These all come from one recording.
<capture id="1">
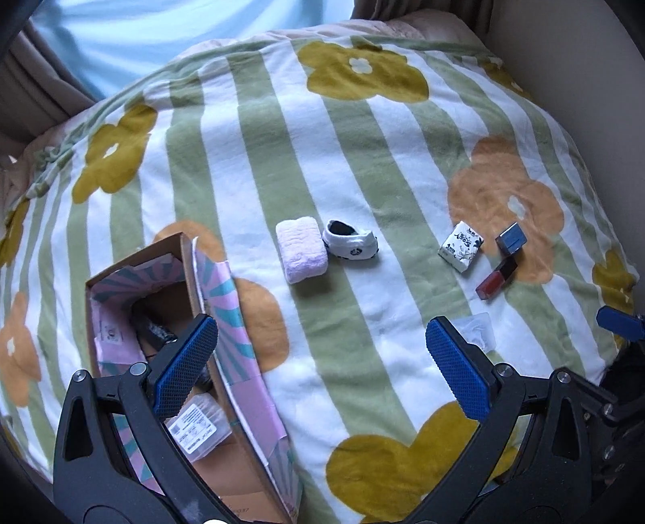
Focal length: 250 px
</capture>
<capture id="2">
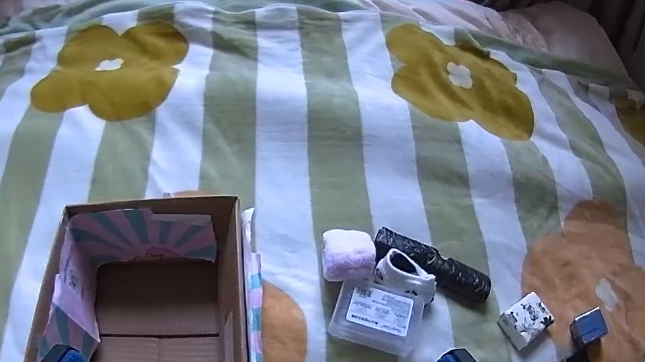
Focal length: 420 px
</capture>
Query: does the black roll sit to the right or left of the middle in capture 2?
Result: Right.
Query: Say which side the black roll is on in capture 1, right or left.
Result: Left.
